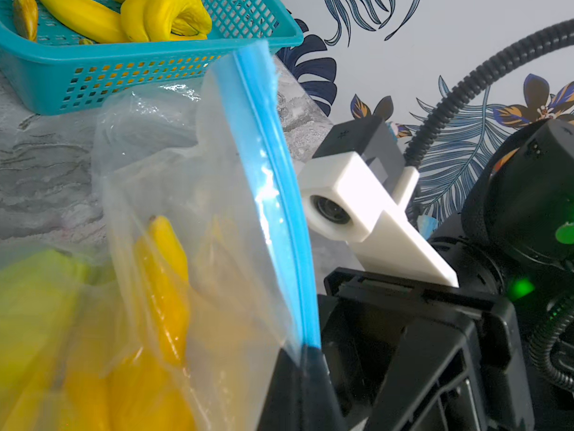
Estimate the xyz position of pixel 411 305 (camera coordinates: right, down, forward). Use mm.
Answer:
(59, 39, 151)

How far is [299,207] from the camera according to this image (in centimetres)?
8.6

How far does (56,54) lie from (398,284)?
0.823ft

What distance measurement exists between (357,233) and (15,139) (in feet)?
0.98

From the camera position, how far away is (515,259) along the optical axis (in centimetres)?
17.5

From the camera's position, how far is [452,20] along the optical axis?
46.5 cm

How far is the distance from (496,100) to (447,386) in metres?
0.51

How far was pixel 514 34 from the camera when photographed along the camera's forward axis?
433 mm

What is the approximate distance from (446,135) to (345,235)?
0.51m

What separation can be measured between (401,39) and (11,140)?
1.782 feet

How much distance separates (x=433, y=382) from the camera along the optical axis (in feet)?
0.40

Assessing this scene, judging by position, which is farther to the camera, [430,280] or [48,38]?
[48,38]

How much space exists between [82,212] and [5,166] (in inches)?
2.44

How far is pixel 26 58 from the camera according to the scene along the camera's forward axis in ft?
0.65

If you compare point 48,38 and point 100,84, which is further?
point 48,38

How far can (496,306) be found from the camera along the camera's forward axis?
0.14 m

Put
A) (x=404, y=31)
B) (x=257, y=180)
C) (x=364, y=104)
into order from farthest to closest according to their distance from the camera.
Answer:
(x=364, y=104) → (x=404, y=31) → (x=257, y=180)

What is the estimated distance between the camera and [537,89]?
0.45 metres

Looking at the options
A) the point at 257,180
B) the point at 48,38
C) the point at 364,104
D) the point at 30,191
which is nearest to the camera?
the point at 257,180

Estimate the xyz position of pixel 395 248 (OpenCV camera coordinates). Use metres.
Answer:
(0.053, 0.014, 0.153)

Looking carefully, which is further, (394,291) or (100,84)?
(100,84)

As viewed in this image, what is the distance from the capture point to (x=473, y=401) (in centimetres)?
13.1

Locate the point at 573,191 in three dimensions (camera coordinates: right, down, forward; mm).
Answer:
(140, -11, 147)
